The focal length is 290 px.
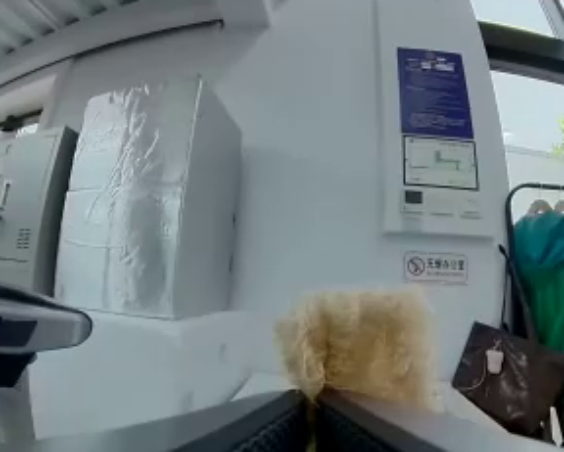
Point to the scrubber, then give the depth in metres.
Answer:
(359,349), 0.111 metres

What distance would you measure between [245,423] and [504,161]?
129.8cm

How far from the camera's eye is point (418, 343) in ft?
0.353

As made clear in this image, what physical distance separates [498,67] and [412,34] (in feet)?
2.499

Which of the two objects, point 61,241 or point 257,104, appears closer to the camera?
point 61,241

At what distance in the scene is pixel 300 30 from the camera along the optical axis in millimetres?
1305

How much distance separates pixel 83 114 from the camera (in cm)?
145.7

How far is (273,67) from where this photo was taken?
1280 millimetres

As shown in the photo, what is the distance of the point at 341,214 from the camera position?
1086 mm

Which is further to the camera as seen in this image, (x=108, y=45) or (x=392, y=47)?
(x=108, y=45)

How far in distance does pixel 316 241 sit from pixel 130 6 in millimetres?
1735

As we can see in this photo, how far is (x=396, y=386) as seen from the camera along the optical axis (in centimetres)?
10.4

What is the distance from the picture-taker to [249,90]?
1.272m

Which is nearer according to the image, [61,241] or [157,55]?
[61,241]

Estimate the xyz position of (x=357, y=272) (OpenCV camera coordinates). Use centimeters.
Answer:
(27.1, 16.9, 103.1)

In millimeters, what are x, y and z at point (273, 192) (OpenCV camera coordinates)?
(-35, -130, 1149)

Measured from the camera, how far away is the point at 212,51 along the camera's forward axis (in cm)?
137.6

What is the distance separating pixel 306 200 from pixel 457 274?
63.2 cm
